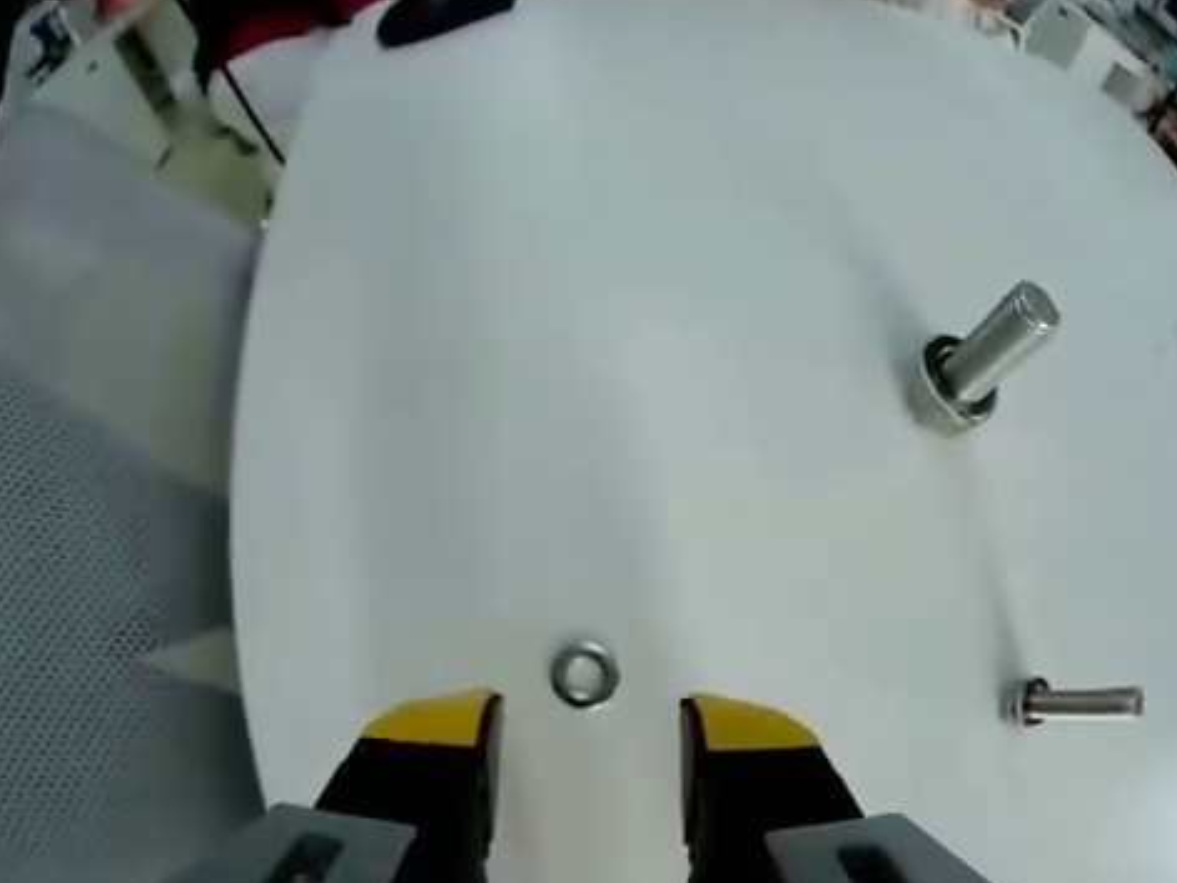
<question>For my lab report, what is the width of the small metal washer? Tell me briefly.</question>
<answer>My estimate is 0.019 metres.</answer>
